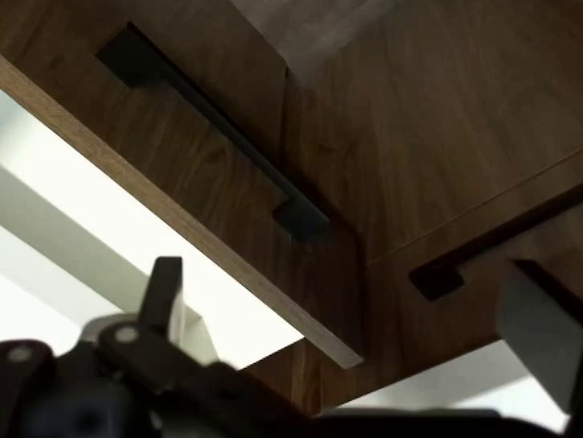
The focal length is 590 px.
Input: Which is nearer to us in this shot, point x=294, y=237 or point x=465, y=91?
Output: Point x=294, y=237.
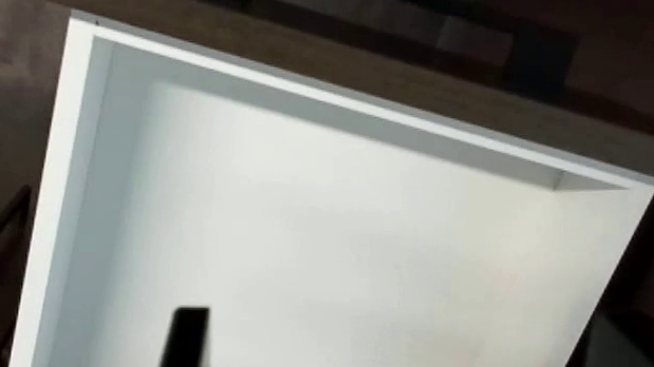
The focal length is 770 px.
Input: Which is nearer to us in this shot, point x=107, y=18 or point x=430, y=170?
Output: Point x=107, y=18.
